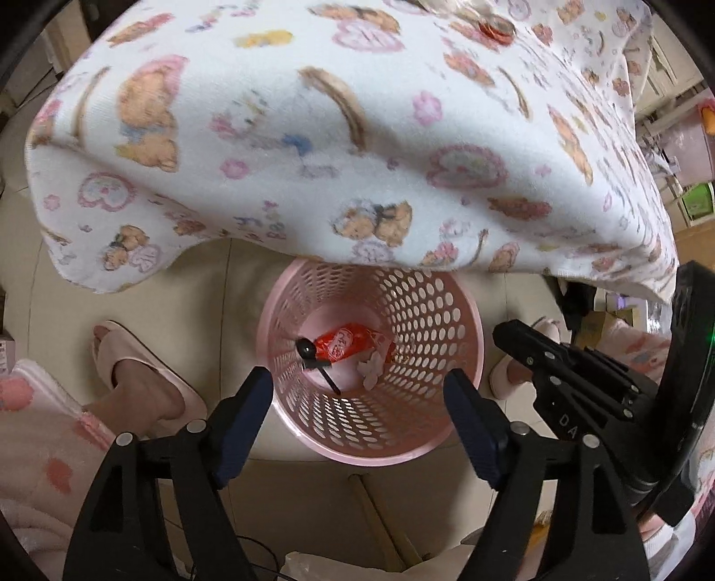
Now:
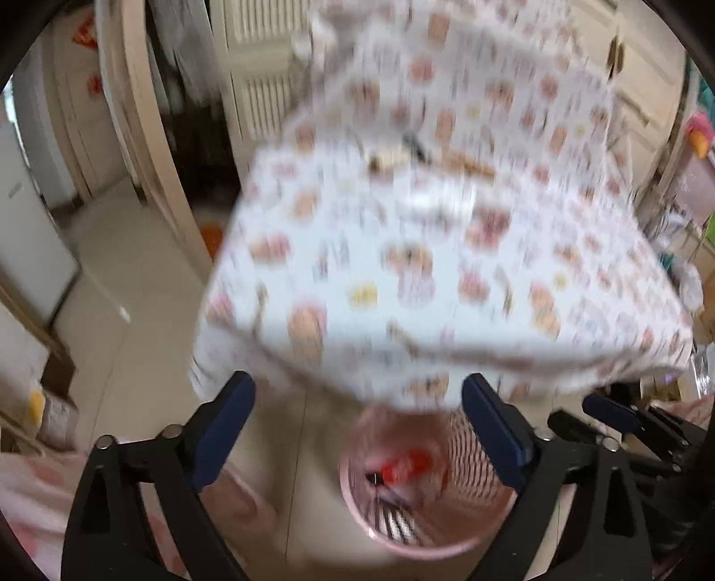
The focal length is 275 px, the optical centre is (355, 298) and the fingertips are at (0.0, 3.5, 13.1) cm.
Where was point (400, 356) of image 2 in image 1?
[328, 135]
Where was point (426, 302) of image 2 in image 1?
[390, 50]
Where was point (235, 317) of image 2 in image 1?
[57, 120]
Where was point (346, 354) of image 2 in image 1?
[218, 128]
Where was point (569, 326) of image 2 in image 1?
[601, 177]
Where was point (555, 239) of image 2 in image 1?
[564, 86]
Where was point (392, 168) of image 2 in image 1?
out of view
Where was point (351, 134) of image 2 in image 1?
out of view
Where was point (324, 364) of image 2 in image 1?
[185, 163]
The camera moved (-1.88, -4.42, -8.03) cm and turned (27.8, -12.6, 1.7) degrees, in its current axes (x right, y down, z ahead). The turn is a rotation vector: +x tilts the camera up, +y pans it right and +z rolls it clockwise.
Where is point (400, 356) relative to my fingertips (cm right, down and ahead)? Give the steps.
Match in image 1: (328, 135)
Lens distortion: too large to triangulate
Depth: about 16.8 cm
Right of the camera: about 2.8 cm
Down from the camera: about 3.7 cm
Offset = (right, down, depth) - fingertips = (2.8, 3.7, 16.8) - (0.0, 3.5, 13.1) = (2.8, 0.2, 3.7) cm
Would closing now pinch that exact spot? no
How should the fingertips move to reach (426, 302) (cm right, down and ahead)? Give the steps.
Match in image 1: (390, 50)
Lens distortion: too large to triangulate
Depth: about 16.6 cm
Right of the camera = (x - centre x) * depth / focal length = (426 - 355) * 16.6 / 275 = 4.3 cm
Down from the camera = (y - centre y) * depth / focal length = (302 - 298) * 16.6 / 275 = 0.2 cm
Offset = (right, down, depth) - fingertips = (4.3, 0.2, 16.6) - (0.0, 3.5, 13.1) = (4.3, -3.3, 3.5) cm
Would closing now pinch that exact spot? no
